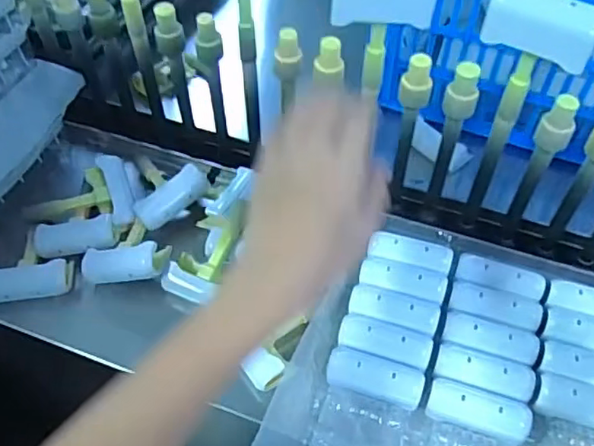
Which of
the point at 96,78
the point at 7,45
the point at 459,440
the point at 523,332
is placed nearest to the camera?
the point at 459,440

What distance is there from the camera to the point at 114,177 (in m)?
0.588

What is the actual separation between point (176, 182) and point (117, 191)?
58 mm

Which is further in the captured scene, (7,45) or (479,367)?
(7,45)

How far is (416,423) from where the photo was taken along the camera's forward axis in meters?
0.471

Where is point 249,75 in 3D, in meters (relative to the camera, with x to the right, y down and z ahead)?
(-0.044, -0.135, 0.540)

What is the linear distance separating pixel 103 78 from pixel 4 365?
0.449m

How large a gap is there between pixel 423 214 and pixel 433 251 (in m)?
0.081

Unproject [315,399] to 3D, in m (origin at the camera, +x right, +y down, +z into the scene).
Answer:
(0.015, 0.145, 0.482)

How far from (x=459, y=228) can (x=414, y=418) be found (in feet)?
0.700

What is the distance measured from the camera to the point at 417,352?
47.8 centimetres

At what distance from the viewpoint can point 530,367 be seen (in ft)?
1.539

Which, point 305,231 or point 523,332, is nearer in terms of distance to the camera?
point 305,231

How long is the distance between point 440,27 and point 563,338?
0.343m

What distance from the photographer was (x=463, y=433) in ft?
1.455

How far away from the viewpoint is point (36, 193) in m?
0.644

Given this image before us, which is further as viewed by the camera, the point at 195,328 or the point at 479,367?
the point at 479,367

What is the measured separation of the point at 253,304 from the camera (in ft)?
1.215

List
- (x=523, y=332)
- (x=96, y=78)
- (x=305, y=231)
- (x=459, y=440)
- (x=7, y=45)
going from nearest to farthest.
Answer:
(x=305, y=231) < (x=459, y=440) < (x=523, y=332) < (x=7, y=45) < (x=96, y=78)

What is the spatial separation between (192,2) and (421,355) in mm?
731

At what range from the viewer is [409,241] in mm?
547

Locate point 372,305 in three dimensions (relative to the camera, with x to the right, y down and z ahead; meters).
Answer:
(0.064, 0.070, 0.501)

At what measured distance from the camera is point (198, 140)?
2.081 feet
